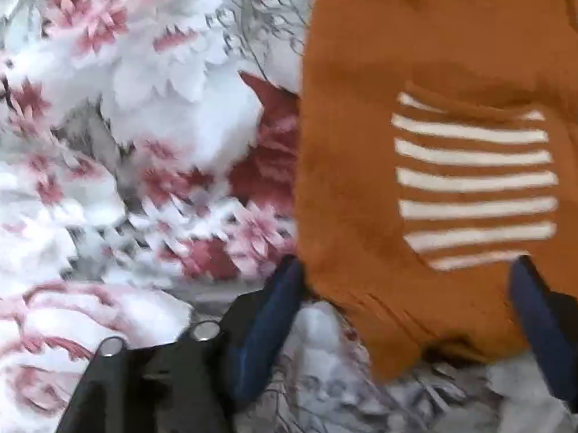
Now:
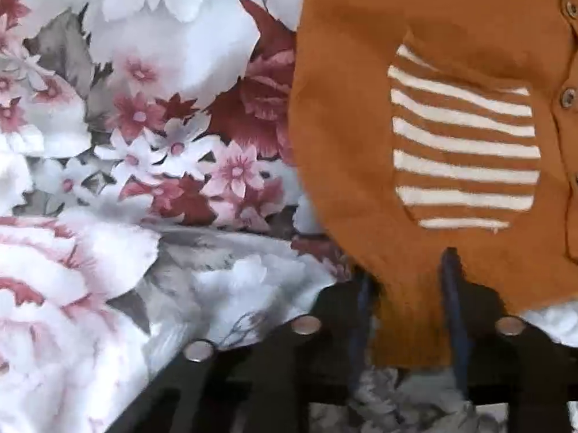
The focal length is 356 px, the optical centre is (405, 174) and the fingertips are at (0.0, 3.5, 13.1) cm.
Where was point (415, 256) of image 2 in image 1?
[431, 299]
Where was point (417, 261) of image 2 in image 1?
[433, 304]
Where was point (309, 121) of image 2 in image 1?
[316, 185]
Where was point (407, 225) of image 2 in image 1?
[420, 270]
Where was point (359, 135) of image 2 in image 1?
[366, 190]
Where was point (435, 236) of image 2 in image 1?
[450, 277]
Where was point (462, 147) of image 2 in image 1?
[473, 186]
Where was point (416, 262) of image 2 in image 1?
[432, 305]
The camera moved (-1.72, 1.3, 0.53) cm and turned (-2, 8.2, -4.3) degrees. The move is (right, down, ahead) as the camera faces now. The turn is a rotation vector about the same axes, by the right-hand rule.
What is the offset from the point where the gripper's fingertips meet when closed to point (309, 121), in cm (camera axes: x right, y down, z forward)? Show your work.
In image 1: (316, 185)
Lens distortion: small
Without the rotation = (316, 185) rotated by (2, -8.2, 4.3) degrees = (259, 164)
Shift in x = 259 - 309 = -50 px
Pixels from centre = 259 - 405 = -146 px
Depth = (focal length × move right - pixels from centre × move ahead) / shift = (356 × (-1.72) - (-146) × 0.53) / (-50) = (-612.32 - (-77.38)) / (-50) = -534.94 / (-50) = 10.7 cm
Right of the camera = (x - centre x) × depth / focal length = (309 - 405) × 10.7 / 356 = -2.9 cm
Down from the camera = (y - centre y) × depth / focal length = (121 - 174) × 10.7 / 356 = -1.6 cm
Offset = (right, down, depth) - fingertips = (-2.9, -1.6, 10.7) - (0.0, 3.5, 13.1) = (-2.9, -5.1, -2.4) cm
Between the fingers? no
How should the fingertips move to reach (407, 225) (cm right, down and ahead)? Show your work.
In image 1: (420, 270)
Lens distortion: small
Without the rotation = (420, 270) rotated by (2, -8.2, 4.3) degrees = (362, 256)
Shift in x = 362 - 407 = -45 px
Pixels from centre = 362 - 405 = -43 px
Depth = (focal length × move right - pixels from centre × move ahead) / shift = (356 × (-1.72) - (-43) × 0.53) / (-45) = (-612.32 - (-22.79)) / (-45) = -589.53 / (-45) = 13.1 cm
Right of the camera = (x - centre x) × depth / focal length = (407 - 405) × 13.1 / 356 = 0.1 cm
Down from the camera = (y - centre y) × depth / focal length = (225 - 174) × 13.1 / 356 = 1.9 cm
Offset = (right, down, depth) - fingertips = (0.1, 1.9, 13.1) - (0.0, 3.5, 13.1) = (0.1, -1.6, 0.0) cm
Between the fingers? maybe
